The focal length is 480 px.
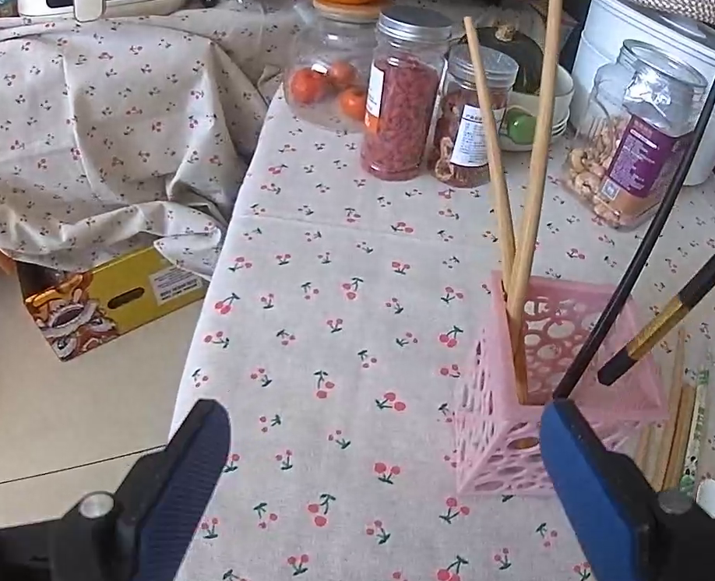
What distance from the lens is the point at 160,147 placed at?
1.754 feet

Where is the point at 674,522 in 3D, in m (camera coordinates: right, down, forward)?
(0.053, 0.040, 0.062)

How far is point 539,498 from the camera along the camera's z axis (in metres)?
0.237

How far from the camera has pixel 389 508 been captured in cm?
23.2

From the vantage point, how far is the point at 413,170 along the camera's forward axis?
41.8cm

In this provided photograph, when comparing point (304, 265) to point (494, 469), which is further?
point (304, 265)

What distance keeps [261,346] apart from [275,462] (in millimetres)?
78

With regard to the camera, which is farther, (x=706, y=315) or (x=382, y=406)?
(x=706, y=315)

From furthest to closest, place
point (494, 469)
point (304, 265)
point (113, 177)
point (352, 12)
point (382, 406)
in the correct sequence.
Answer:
point (113, 177), point (352, 12), point (304, 265), point (382, 406), point (494, 469)

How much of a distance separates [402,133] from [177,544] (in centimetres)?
35.9

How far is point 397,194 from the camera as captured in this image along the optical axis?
406 mm

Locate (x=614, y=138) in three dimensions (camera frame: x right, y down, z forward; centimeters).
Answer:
(22.6, -13.5, 36.5)

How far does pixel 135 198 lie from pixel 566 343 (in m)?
0.533

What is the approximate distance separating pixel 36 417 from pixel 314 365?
517mm

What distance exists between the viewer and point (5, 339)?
622 millimetres

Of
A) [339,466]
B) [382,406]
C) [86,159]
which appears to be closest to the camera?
[339,466]

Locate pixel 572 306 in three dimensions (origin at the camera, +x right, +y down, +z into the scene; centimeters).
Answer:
(10.5, 0.8, 21.9)

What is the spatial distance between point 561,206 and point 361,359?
0.850 feet

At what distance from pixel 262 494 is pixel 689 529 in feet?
0.700

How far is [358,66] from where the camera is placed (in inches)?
16.72

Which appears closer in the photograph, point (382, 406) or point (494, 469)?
point (494, 469)

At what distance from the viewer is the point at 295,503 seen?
0.231 meters

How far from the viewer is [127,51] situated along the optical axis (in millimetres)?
437
